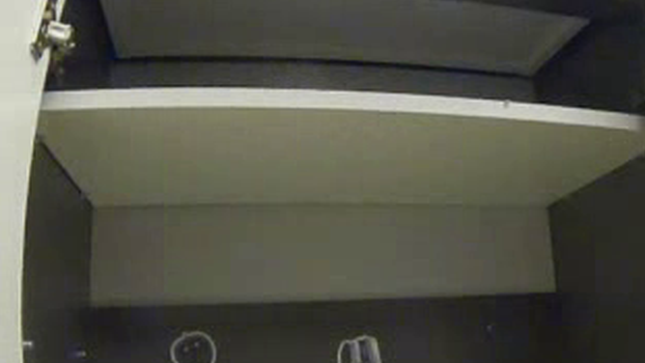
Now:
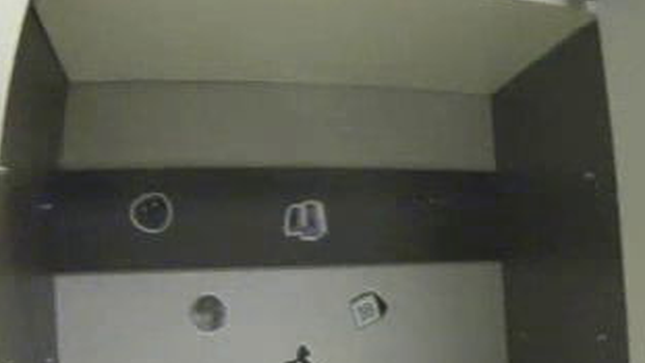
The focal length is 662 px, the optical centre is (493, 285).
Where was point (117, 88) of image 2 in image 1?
[145, 215]
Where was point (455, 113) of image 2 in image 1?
[511, 232]
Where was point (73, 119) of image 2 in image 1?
[101, 253]
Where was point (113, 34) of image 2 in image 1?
[135, 163]
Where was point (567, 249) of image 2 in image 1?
out of view
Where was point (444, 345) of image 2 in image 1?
out of view
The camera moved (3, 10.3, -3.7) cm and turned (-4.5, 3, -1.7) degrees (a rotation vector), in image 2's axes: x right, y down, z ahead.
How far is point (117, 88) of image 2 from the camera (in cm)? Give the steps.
Same point in image 1: (145, 215)
Lens distortion: too large to triangulate
Estimated depth ≈ 60.3 cm
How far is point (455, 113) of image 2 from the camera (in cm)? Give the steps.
Same point in image 1: (511, 232)
Lens distortion: too large to triangulate
Estimated depth ≈ 76.2 cm
